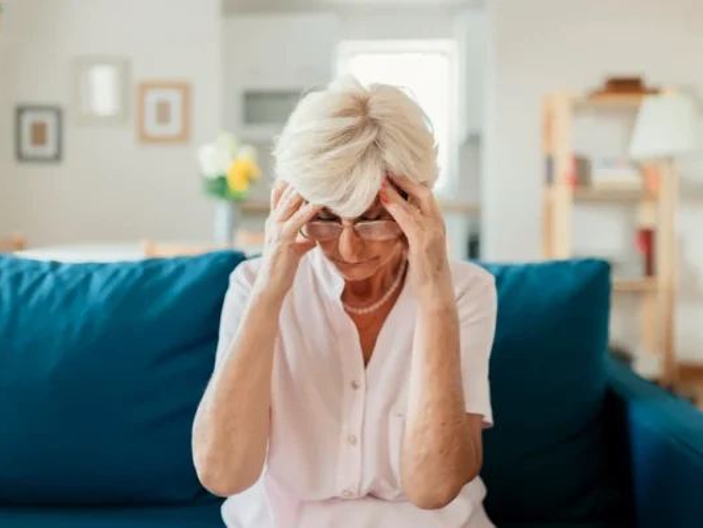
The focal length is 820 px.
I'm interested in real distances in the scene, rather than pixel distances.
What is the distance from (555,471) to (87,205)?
172 inches

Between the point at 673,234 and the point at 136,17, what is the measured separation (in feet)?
11.7

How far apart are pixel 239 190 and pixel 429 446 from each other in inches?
108

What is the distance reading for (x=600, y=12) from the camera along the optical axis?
5168 mm

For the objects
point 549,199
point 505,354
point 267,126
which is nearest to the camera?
point 505,354

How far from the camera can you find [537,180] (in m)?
5.21

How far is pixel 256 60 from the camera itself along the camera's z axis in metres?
6.30

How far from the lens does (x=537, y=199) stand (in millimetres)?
5218

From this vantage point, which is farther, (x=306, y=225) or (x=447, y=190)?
(x=447, y=190)

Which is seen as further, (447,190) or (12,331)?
(447,190)

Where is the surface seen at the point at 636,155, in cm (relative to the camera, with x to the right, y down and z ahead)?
(160, -61, 461)

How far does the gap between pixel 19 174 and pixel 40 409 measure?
417 centimetres

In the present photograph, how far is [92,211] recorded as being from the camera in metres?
5.32

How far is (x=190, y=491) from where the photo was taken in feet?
5.18

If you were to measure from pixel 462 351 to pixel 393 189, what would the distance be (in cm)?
29

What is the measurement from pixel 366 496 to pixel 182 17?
453 centimetres

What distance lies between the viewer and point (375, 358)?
53.1 inches

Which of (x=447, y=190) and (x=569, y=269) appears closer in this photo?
(x=569, y=269)

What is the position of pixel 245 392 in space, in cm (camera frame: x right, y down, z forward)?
(-16, 19, 124)

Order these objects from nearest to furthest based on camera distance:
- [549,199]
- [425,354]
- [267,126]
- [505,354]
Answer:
[425,354], [505,354], [549,199], [267,126]

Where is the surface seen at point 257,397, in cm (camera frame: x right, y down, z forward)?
(-14, 20, 125)

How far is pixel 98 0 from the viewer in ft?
17.2

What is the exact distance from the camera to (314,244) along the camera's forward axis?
4.27 ft
